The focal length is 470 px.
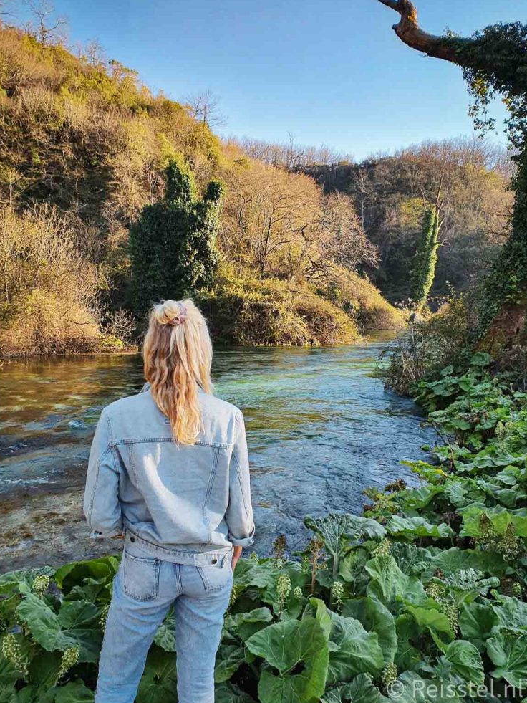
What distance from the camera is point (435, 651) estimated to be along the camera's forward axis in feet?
7.02

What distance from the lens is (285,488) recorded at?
5872 millimetres

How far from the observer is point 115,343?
1896 cm

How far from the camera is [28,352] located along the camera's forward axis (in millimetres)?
16875

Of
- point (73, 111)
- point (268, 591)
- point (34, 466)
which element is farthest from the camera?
point (73, 111)

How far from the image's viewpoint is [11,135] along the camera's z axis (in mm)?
28215

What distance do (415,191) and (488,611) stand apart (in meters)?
51.6

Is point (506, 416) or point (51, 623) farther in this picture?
point (506, 416)

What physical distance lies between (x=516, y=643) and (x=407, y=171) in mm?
52816

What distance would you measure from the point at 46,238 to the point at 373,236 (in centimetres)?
3594

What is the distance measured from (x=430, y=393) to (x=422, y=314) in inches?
191

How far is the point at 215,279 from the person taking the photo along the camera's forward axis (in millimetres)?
25198

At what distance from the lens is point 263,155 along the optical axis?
5398 cm

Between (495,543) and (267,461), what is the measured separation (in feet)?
14.0

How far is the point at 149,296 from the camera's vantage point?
24.0m

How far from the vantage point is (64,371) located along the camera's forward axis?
46.9 ft

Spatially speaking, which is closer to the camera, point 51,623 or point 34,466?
point 51,623

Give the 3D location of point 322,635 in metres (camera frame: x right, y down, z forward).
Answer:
(0.23, 1.10, 1.84)

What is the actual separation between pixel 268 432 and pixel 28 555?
4754mm

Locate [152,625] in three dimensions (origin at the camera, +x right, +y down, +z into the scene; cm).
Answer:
(-43, 107, 185)

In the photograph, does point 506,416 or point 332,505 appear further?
point 506,416

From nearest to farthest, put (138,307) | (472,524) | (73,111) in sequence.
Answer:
(472,524), (138,307), (73,111)

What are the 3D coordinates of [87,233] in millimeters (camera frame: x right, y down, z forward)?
(-9750, -6519, 26254)
